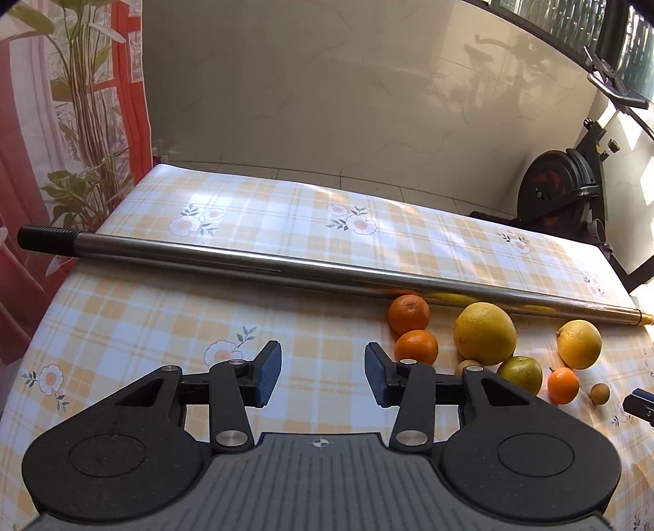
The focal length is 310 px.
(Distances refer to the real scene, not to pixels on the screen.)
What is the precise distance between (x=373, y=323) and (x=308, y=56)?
1205mm

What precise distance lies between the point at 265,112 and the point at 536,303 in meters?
1.285

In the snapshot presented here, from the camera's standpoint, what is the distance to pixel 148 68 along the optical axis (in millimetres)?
999

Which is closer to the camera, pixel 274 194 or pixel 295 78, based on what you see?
pixel 274 194

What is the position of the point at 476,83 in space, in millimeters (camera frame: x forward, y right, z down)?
(1015, 679, -849)

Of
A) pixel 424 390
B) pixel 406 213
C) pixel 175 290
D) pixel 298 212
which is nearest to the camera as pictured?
pixel 424 390

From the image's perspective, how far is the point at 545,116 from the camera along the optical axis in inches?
41.13

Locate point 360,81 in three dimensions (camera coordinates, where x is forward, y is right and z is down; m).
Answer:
(1.087, 0.163, -0.815)

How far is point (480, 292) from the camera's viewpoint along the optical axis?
28.8 centimetres

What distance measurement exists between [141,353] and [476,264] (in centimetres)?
39.0

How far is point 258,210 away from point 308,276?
13.9 cm

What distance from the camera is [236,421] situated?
6.8 centimetres

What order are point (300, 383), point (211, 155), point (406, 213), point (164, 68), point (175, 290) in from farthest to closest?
1. point (211, 155)
2. point (164, 68)
3. point (406, 213)
4. point (175, 290)
5. point (300, 383)

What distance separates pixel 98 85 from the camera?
0.452 metres

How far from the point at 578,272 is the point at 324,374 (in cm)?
49.0

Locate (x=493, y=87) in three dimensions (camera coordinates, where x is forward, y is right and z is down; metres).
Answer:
(1.012, 0.770, -0.847)

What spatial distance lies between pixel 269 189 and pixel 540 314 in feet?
1.294

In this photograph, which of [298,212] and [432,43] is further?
[432,43]

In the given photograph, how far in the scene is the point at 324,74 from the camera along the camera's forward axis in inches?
42.20

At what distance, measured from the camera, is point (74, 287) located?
24.6 cm

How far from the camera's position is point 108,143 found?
567mm

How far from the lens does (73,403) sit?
0.172 m
